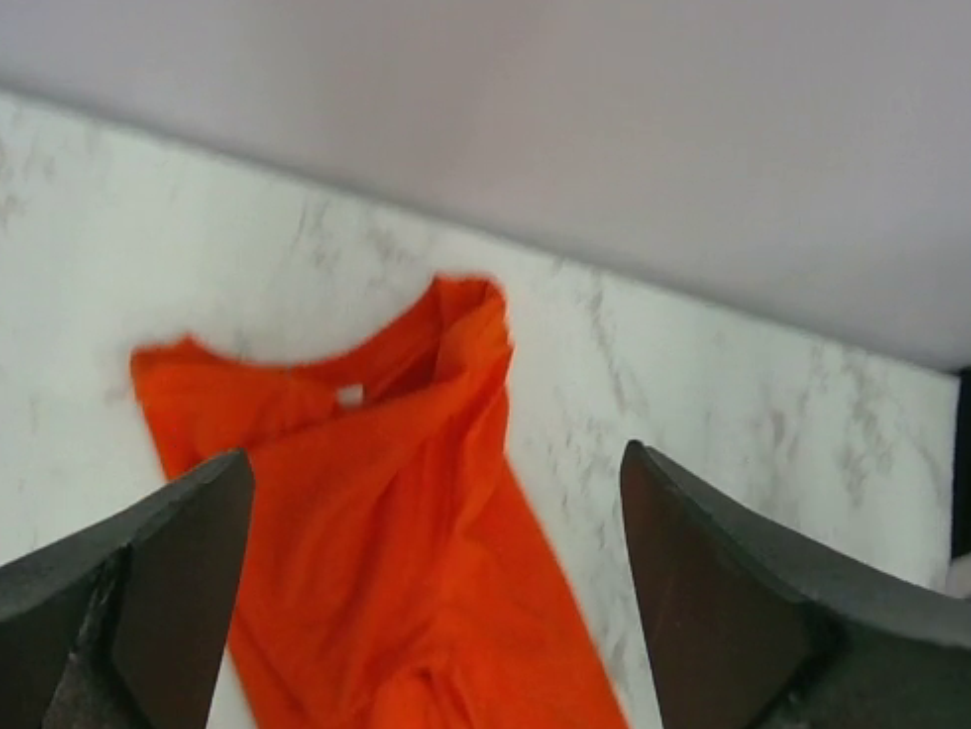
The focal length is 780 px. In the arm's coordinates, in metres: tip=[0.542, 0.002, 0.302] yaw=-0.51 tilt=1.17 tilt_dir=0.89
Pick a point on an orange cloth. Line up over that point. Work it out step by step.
Orange cloth: at (432, 700)
Spot straight below the gripper: (226, 537)
Error right in the picture: about 0.120 m
Error up in the picture: about -0.090 m
Picture right, in the arm's axes = (cos(yaw), sin(yaw)) = (cos(-0.51), sin(-0.51)) = (0.873, -0.488)
Picture up, in the arm's axes = (-sin(yaw), cos(yaw)) = (0.488, 0.873)
Move = error right * picture right + error up * picture up = 0.120 * (0.873, -0.488) + (-0.090) * (0.488, 0.873) = (0.061, -0.137) m
New position = tip + move = (0.542, 0.002) + (0.061, -0.137) = (0.603, -0.135) m
Length of the move = sqrt(0.061^2 + (-0.137)^2) = 0.150 m
Lined up to begin with (within 0.02 m)? 0.150 >= 0.02, so no
